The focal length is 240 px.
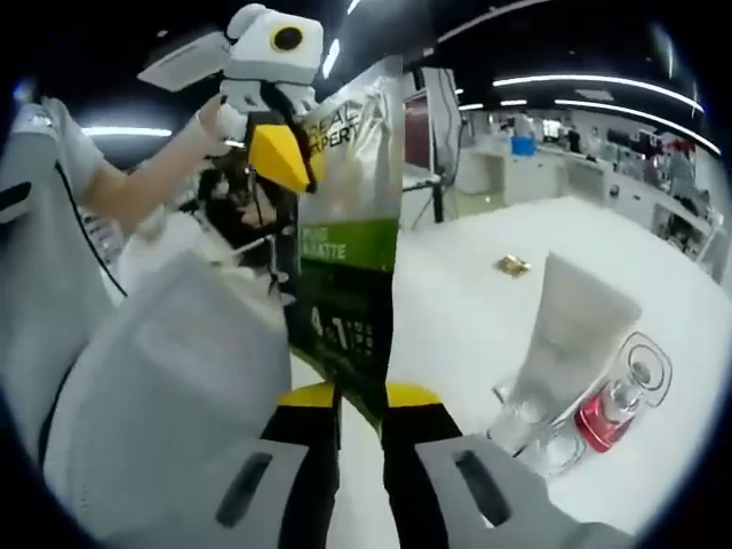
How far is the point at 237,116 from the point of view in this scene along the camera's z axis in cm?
11.3

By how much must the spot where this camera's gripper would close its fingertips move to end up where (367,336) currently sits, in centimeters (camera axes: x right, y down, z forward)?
(-0.9, -3.1, -3.2)

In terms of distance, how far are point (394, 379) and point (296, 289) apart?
0.604 ft

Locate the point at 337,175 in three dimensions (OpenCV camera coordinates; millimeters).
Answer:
(-10, -42, 96)

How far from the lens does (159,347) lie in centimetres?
17.5

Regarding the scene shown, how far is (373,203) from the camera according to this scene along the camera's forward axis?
0.083 meters

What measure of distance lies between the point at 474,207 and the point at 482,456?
3.226m

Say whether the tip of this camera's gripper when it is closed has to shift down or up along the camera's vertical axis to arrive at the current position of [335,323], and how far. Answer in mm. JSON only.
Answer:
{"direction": "up", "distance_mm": 33}

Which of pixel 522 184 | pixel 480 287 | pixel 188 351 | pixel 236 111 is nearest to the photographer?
pixel 236 111

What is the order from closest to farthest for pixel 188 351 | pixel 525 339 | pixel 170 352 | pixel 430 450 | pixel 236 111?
pixel 430 450 → pixel 236 111 → pixel 170 352 → pixel 188 351 → pixel 525 339

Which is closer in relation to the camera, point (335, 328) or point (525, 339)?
point (335, 328)

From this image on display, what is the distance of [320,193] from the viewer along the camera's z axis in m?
0.108

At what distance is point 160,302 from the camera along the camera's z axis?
19.8 centimetres

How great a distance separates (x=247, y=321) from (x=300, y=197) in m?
0.249

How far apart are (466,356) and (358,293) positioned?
0.765ft

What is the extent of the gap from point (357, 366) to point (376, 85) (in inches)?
4.70

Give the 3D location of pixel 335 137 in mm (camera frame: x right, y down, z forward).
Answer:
(-12, -61, 95)

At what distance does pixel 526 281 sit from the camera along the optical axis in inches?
14.15

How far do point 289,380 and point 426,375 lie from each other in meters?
0.176

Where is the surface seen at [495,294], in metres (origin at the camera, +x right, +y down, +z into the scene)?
(0.218, 0.031, 0.353)

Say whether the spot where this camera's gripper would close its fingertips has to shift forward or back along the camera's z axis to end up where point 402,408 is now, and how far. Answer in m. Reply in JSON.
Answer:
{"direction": "back", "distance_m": 0.045}

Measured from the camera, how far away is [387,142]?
7.4 cm

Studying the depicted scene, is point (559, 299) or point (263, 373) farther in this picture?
point (263, 373)

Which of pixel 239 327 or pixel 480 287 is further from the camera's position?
pixel 480 287

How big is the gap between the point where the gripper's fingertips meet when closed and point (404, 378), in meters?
0.154

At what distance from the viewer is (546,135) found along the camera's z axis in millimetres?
2926

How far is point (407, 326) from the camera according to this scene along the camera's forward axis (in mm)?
337
